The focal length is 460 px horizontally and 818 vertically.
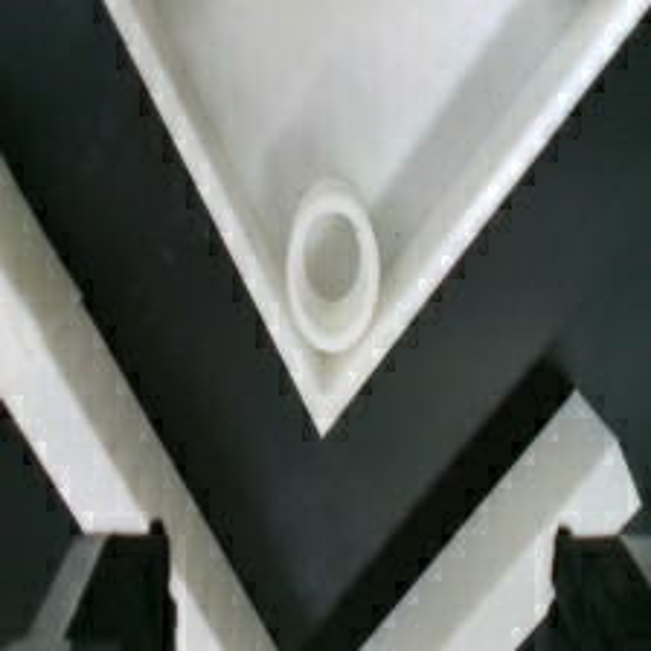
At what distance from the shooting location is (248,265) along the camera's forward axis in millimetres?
155

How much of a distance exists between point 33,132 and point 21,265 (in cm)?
3.1

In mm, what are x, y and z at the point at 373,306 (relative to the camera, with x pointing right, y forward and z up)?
(15, 160, 3)

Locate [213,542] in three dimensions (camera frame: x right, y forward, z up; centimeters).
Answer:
(-5.2, 20.3, -5.5)

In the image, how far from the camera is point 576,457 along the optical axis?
18.6 centimetres

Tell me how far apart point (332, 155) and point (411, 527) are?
10.1 cm

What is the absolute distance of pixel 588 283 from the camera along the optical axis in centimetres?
19.4

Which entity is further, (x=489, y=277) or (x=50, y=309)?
(x=489, y=277)

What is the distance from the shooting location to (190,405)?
0.639ft

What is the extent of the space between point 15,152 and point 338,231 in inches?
4.89

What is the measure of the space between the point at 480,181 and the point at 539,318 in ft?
0.186

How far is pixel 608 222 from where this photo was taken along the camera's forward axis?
0.190m

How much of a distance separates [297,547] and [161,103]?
0.398 ft

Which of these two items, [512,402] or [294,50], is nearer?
[294,50]

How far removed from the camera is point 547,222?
0.620 ft

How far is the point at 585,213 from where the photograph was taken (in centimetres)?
18.9

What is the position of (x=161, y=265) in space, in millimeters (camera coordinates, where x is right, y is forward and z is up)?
(-68, 185, 12)

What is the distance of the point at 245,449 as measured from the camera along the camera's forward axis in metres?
0.199

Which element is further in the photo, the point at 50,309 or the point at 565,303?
the point at 565,303

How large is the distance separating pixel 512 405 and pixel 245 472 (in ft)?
0.388

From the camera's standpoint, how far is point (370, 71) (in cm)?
17.2
